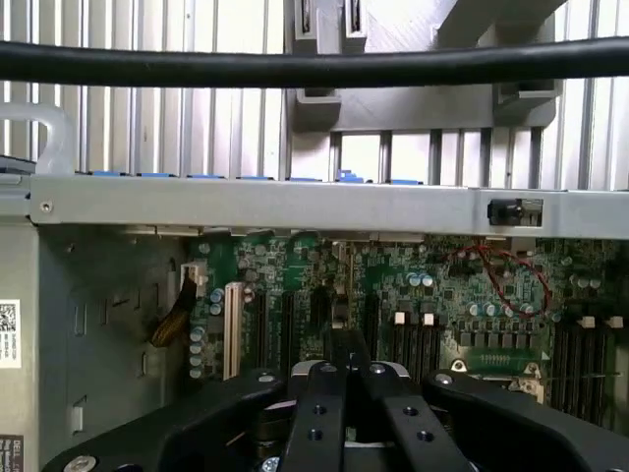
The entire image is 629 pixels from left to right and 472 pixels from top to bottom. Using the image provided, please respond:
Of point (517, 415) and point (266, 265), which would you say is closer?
point (517, 415)

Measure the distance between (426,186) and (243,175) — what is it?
198mm

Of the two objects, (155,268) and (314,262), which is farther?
(314,262)

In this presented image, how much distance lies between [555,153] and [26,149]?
42.4 centimetres

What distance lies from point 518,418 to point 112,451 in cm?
8.7

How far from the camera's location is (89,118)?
306mm

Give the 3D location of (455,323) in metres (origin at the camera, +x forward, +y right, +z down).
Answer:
(0.287, 0.106, 0.061)

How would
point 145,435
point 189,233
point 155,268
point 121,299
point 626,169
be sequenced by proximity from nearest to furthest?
point 145,435 < point 189,233 < point 121,299 < point 155,268 < point 626,169

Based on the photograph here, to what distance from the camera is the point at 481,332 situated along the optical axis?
0.287 m

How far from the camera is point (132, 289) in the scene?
0.217 metres

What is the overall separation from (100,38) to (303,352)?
0.293 metres

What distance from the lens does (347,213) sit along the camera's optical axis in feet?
0.443

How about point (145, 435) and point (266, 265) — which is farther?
point (266, 265)

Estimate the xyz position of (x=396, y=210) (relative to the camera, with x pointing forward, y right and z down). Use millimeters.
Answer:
(135, 29, -10)

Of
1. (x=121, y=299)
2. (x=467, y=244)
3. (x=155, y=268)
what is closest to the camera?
(x=121, y=299)

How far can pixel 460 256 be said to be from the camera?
28.2 centimetres

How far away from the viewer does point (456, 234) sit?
0.137 meters

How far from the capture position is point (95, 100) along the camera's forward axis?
1.004 feet

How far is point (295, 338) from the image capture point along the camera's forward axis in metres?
0.291

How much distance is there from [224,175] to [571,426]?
0.273 meters

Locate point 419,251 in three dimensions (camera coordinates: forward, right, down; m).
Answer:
(0.286, 0.078, 0.008)

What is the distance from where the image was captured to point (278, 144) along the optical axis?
1.003 feet

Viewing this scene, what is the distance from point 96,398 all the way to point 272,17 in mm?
285
